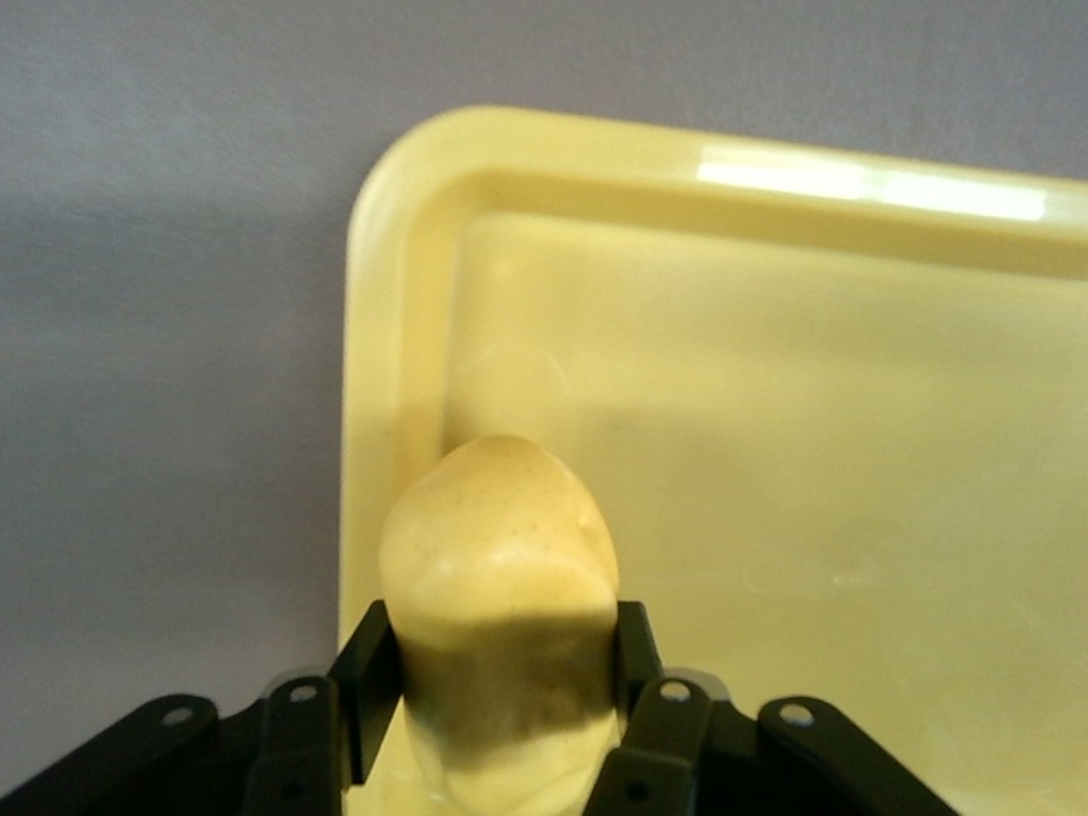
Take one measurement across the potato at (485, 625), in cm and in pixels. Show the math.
Actual size ≈ 4.6 cm
Edge pixels: (393, 625), (614, 625)
Size in pixels = 614 - 393 = 221 px
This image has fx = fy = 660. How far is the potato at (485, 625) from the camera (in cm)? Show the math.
Depth = focal length * actual size / size in pixels = 660 * 4.6 / 221 = 13.7 cm
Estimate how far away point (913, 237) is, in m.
0.193
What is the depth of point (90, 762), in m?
0.098
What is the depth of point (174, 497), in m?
0.212
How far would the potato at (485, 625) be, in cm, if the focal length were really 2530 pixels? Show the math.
Depth = focal length * actual size / size in pixels = 2530 * 4.6 / 221 = 52.7 cm
